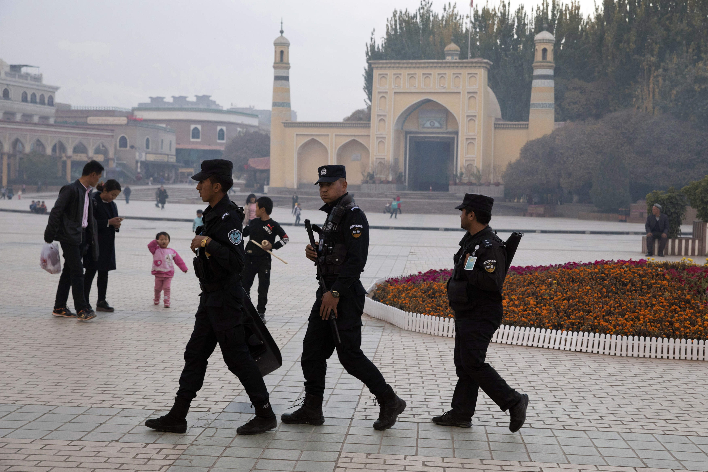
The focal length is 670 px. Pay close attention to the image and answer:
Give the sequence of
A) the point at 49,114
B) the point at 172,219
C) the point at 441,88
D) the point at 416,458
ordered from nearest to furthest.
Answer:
the point at 416,458, the point at 172,219, the point at 441,88, the point at 49,114

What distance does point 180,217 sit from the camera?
98.4 ft

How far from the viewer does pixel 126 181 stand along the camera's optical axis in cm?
6247

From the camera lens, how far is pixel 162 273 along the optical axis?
8.56 m

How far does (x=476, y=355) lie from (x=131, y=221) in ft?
82.3

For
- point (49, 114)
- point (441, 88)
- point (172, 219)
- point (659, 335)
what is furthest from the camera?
point (49, 114)

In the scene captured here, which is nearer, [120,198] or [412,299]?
[412,299]

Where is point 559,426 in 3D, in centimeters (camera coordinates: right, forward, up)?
(137, 449, -128)

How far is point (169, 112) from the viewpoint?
258 feet

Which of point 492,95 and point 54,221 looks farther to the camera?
point 492,95

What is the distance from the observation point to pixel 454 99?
4450 centimetres

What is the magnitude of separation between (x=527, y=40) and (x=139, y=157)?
126ft

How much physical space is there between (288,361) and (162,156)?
68490 millimetres

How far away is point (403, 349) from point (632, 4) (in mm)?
44494

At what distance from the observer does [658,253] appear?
54.5 ft

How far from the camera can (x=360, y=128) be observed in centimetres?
4688

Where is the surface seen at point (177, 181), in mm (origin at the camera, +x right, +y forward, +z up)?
(-19108, 72562, 5928)

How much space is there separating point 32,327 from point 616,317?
20.2 feet

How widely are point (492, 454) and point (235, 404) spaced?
6.11 ft

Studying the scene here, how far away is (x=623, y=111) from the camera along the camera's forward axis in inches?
1495

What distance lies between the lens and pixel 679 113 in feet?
127

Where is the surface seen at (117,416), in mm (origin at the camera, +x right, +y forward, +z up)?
(-1580, 4484, -1205)

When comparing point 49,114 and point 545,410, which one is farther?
point 49,114
